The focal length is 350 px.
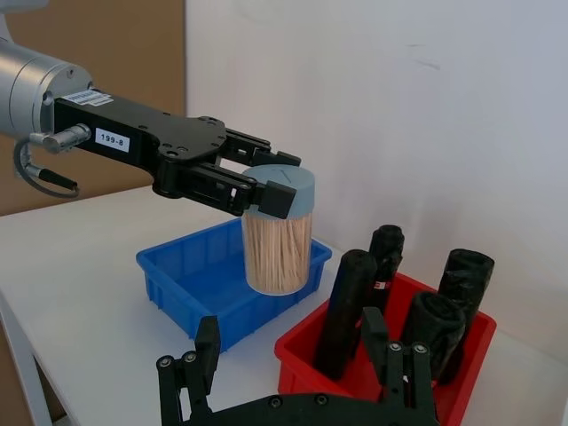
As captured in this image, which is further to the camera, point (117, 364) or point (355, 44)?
point (355, 44)

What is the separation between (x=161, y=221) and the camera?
0.698 m

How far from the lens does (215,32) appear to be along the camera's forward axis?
756mm

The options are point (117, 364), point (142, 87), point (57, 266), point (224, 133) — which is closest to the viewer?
point (224, 133)

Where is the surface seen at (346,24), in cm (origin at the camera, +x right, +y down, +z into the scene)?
(10.4, -30.9, 56.6)

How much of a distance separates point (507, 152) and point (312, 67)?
1.136 ft

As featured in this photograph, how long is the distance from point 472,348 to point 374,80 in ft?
1.349

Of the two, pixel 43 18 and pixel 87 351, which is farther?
pixel 43 18

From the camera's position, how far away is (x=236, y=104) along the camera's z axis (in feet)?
2.542

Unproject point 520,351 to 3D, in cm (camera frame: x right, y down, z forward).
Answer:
(34.0, 19.8, 49.5)

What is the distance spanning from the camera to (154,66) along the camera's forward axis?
794mm

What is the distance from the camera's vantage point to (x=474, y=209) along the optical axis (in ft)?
1.684

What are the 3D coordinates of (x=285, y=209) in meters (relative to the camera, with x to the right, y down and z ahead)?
(0.002, -0.003, 0.200)

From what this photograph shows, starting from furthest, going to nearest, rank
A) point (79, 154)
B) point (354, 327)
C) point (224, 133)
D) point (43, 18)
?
point (79, 154) → point (43, 18) → point (354, 327) → point (224, 133)

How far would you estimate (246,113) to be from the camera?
765mm

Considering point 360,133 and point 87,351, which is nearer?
point 87,351

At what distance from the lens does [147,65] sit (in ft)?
2.565

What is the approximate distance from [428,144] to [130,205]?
1.938ft

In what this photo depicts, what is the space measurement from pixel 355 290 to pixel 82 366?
32.6cm

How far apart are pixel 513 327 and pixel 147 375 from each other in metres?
0.515

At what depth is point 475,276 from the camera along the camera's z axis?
0.369 metres

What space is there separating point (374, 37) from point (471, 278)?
390mm

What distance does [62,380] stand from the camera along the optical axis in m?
0.383
